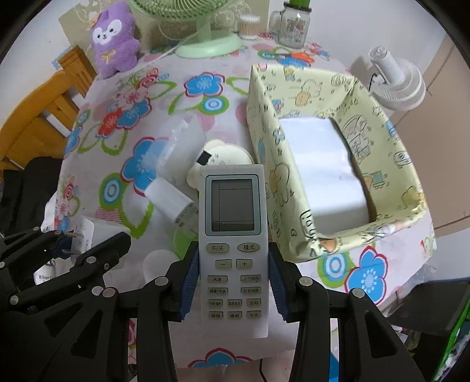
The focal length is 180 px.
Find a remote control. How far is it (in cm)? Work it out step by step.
Position in the image: (232, 192)
Edge pixels: (199, 252), (268, 251)
Span in the image = √((268 - 199)² + (252 - 251)²) = 69 px
True span ≈ 4.2 cm
Depth = focal length × true span / span in the image = 180 × 4.2 / 69 = 11.0 cm
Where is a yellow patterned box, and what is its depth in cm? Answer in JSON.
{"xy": [281, 92], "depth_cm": 18.7}
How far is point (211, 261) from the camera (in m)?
0.106
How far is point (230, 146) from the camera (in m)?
0.214
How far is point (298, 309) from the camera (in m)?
0.062
